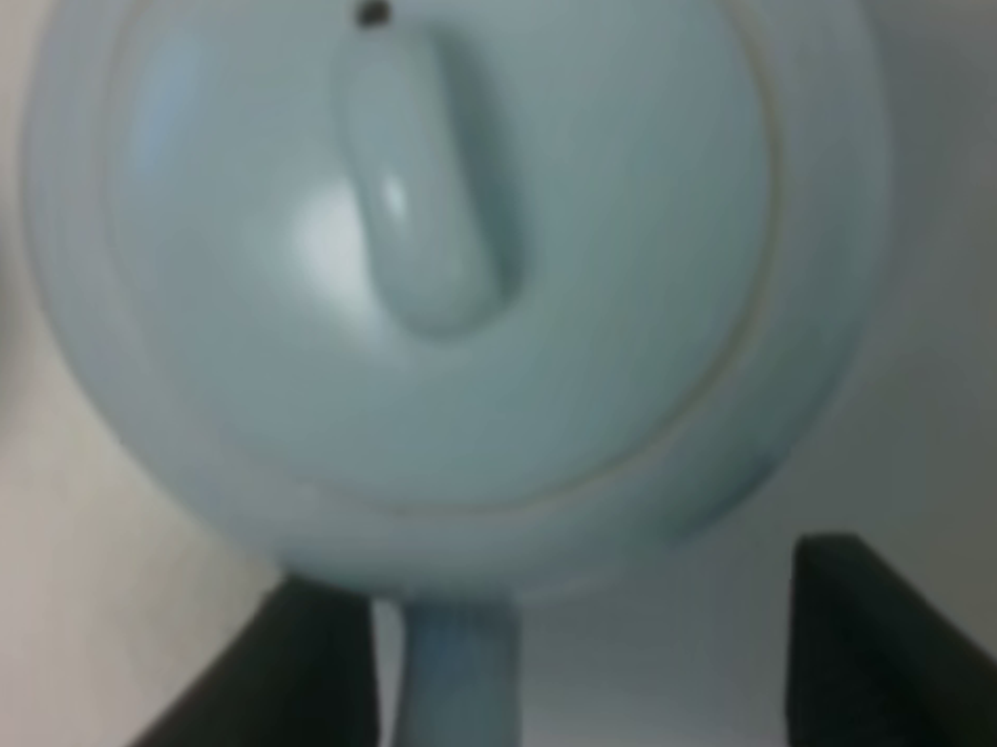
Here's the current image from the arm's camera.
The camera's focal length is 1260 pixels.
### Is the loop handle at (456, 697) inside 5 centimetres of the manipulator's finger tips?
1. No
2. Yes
2

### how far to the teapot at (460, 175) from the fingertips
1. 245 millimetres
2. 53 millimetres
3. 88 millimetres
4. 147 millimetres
2

